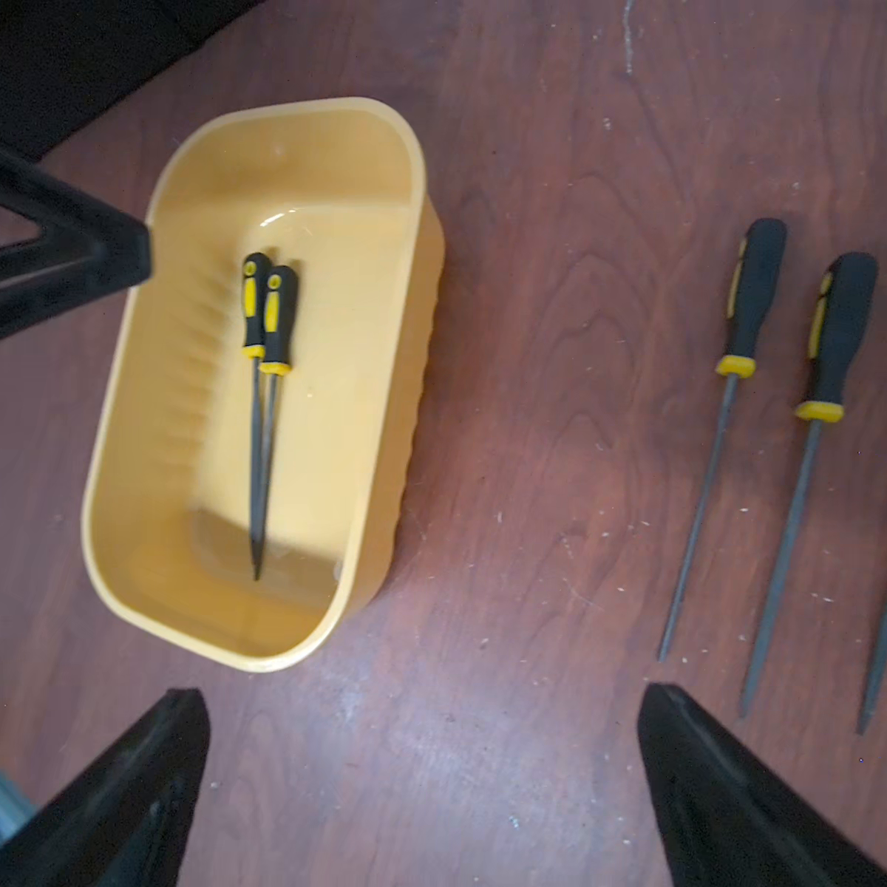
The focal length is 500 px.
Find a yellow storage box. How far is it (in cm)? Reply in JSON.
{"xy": [298, 182], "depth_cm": 29.2}
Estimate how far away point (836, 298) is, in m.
0.187
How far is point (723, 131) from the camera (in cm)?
22.6
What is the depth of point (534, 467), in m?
0.238
